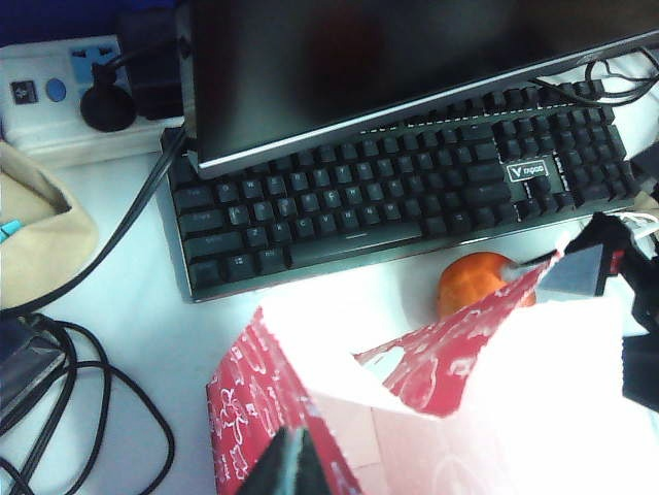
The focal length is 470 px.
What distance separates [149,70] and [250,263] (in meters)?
0.157

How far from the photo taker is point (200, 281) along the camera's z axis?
339mm

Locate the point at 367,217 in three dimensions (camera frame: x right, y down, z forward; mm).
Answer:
(24, -26, 381)

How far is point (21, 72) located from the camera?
351 mm

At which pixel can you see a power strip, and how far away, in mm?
(62,93), 354 mm

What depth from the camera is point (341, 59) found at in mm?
219

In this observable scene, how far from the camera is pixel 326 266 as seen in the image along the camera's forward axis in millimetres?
376

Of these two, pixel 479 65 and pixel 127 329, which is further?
pixel 127 329

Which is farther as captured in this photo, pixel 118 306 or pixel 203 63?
pixel 118 306

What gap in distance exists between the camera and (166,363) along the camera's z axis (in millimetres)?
342

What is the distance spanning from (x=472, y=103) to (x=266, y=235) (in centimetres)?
22.9

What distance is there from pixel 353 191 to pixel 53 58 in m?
0.254

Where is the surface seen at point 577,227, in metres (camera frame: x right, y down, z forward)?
(0.243, -0.022, 0.477)

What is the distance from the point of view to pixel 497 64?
298 mm

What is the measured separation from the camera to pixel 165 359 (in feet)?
1.125

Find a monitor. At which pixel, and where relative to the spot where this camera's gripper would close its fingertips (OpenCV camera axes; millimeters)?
(391, 73), offset (38, -131, 155)

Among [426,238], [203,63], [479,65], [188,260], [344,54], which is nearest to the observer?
[203,63]

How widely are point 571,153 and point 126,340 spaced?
1.387 feet

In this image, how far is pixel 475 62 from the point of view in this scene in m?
0.282
